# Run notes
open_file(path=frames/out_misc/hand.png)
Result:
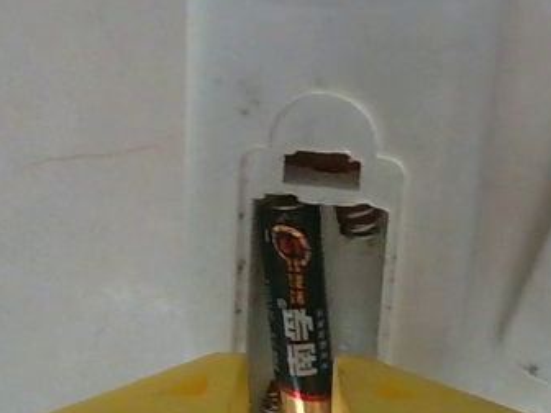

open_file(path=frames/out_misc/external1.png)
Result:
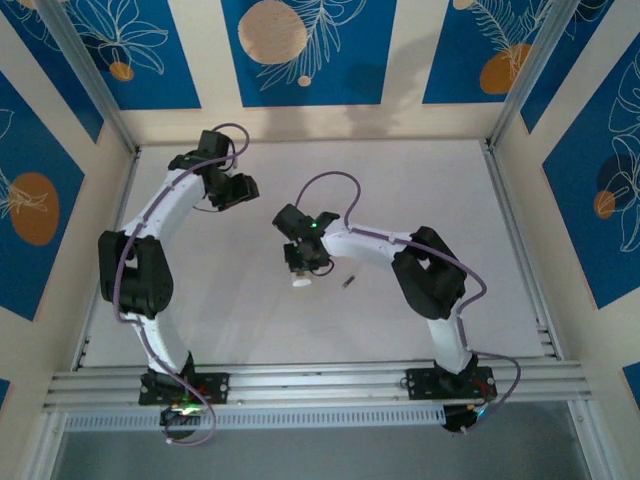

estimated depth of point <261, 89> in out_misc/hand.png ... 9.8 cm.
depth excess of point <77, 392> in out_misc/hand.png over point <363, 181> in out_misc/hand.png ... 4.6 cm.
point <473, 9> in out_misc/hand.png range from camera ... 9.0 cm.
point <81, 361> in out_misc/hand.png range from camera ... 14.2 cm.
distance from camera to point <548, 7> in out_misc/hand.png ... 10.3 cm.
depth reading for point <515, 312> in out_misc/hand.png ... 11.6 cm.
